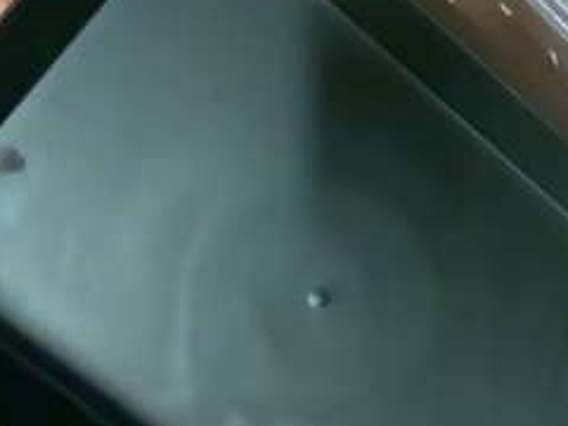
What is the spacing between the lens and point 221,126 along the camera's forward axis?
272mm

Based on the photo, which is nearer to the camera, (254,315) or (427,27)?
(427,27)

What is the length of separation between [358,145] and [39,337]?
5.16 inches

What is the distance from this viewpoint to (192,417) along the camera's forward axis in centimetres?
28.0

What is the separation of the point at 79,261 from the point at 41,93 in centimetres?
5.9

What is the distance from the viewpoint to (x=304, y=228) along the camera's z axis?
0.276 metres

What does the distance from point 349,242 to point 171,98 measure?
0.081 m

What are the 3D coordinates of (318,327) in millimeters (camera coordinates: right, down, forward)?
(13, 42, 279)

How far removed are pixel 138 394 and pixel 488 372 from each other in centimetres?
12.8

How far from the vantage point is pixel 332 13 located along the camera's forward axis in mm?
270

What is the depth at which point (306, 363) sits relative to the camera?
0.280 m

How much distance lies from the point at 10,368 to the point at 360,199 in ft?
0.444

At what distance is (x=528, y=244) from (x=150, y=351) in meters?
0.143

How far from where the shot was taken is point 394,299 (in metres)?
0.280

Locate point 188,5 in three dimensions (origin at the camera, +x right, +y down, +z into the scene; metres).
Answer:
(-0.033, -0.072, 0.268)

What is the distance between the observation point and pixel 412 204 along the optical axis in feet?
0.909

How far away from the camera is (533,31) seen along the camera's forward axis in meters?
0.275

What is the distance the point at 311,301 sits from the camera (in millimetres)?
278

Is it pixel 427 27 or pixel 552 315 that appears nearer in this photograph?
pixel 427 27

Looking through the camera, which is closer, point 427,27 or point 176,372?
point 427,27

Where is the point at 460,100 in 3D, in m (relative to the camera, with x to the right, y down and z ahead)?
(0.063, -0.040, 0.272)
